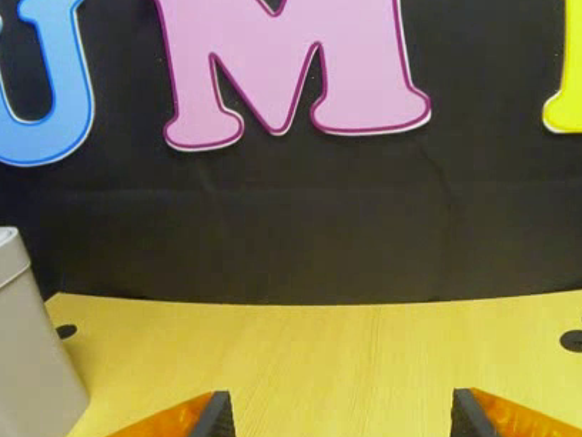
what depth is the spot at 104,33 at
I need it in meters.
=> 0.573 m
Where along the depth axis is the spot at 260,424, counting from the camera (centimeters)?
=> 51.0 cm
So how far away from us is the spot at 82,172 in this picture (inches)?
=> 26.9 in
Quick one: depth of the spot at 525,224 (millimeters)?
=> 612 mm
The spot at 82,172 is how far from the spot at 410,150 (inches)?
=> 20.1 in
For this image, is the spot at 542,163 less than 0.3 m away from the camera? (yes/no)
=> no
